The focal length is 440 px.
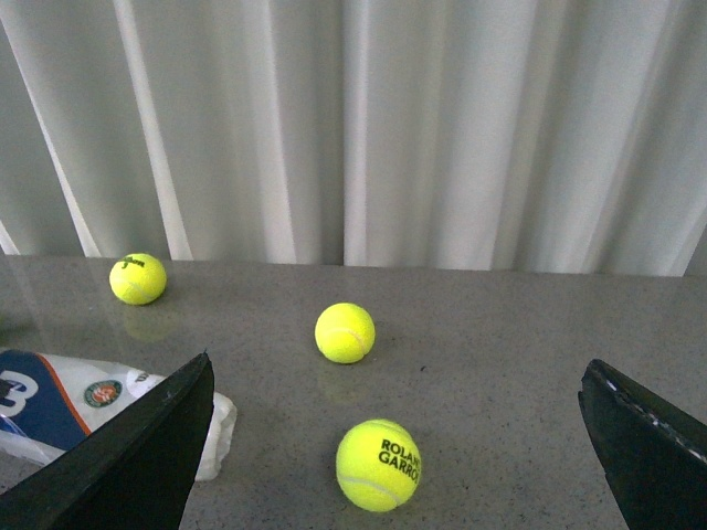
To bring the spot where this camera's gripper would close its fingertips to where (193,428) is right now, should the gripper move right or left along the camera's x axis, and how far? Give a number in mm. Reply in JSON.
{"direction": "left", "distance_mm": 41}

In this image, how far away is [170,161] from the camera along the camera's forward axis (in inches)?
24.12

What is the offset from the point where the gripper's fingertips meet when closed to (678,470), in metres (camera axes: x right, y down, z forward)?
(0.046, 0.011, -0.028)

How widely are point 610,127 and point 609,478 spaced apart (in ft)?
1.977

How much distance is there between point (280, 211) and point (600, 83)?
1.517 ft

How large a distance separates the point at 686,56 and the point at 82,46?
0.772 meters

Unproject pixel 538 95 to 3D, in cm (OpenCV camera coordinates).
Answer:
(24.6, -23.3, 58.2)

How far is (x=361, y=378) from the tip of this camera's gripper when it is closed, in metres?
0.395

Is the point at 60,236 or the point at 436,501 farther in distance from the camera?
the point at 60,236

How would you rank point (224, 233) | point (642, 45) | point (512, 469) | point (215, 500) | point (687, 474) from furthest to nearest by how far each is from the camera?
1. point (224, 233)
2. point (642, 45)
3. point (512, 469)
4. point (215, 500)
5. point (687, 474)

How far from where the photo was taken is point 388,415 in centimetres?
43.8

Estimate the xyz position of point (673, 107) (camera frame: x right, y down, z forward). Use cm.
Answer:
(42.8, -21.9, 58.4)

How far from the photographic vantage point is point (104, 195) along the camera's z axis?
0.670 m

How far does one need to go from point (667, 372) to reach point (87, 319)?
0.713m

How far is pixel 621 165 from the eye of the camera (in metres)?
0.596

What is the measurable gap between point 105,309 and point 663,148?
2.640 feet

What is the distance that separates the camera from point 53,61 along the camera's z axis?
21.95 inches

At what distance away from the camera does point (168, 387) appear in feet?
0.278

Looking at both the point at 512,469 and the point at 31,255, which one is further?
the point at 31,255

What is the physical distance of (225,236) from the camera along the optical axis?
0.717 m

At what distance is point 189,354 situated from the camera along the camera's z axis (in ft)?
1.688

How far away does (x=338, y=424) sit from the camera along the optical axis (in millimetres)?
428

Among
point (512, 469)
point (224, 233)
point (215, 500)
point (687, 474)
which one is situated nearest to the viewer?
point (687, 474)

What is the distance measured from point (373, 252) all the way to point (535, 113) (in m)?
0.299

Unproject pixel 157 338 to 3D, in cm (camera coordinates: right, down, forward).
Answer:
(-24.3, 8.4, 54.0)

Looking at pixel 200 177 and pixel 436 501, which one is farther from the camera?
pixel 200 177

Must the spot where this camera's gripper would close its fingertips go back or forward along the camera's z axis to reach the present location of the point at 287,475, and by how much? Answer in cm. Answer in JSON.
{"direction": "forward", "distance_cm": 28.0}
